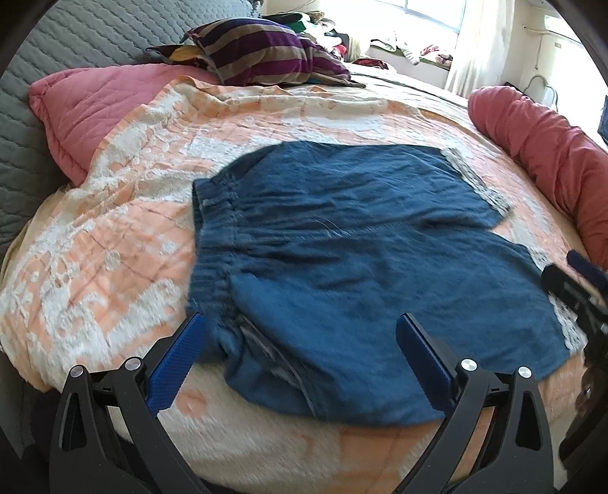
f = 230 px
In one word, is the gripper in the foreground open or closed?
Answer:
Open
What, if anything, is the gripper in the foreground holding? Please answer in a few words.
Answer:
Nothing; it is empty.
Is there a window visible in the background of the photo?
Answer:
Yes, there is.
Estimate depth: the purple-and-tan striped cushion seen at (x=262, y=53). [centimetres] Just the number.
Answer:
46.2
